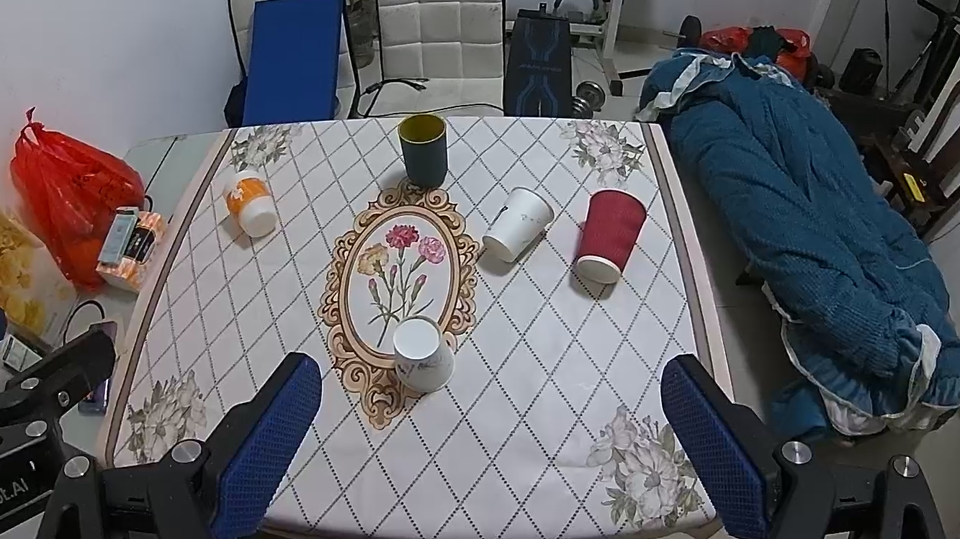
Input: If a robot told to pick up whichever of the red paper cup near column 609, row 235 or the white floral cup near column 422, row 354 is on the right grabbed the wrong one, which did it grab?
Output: The white floral cup
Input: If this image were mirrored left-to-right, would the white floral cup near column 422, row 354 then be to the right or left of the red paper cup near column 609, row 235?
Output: Right
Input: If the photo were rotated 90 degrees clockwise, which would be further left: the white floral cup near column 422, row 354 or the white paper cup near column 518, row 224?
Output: The white floral cup
